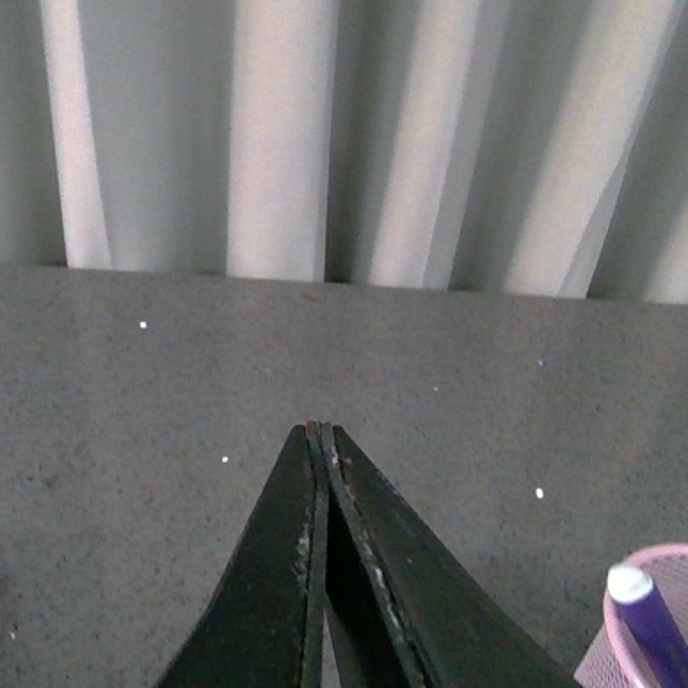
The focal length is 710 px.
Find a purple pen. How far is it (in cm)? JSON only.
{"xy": [640, 607], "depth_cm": 24.6}
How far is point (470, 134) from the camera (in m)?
0.57
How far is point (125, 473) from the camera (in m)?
0.44
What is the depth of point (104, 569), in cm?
37.9
